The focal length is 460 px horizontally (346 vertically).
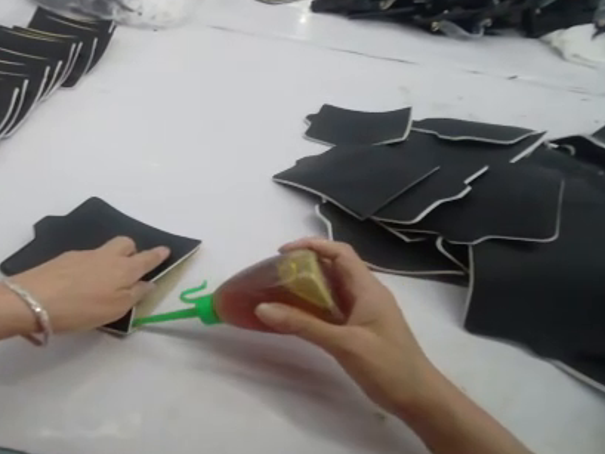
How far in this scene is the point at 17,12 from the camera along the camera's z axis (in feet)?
2.202

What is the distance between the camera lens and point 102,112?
0.516 meters

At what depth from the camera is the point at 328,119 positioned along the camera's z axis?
2.072 ft

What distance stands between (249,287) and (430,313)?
0.207 m

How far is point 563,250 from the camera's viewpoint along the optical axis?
1.561ft

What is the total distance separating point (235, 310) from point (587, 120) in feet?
2.638

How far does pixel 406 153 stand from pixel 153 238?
0.325 meters

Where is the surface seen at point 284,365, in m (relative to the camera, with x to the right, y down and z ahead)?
(-0.017, 0.132, 0.358)

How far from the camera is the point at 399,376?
0.293m

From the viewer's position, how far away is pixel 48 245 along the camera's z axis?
33.7 cm

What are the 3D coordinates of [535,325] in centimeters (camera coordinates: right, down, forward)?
(17.8, 10.2, 44.9)

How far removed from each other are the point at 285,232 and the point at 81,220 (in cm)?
18.5

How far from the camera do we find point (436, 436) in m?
0.299

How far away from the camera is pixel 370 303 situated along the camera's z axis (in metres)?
0.309

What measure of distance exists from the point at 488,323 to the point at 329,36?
31.13 inches

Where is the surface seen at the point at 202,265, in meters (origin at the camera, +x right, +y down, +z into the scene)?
(-0.084, 0.042, 0.381)

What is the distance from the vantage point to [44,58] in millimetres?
494
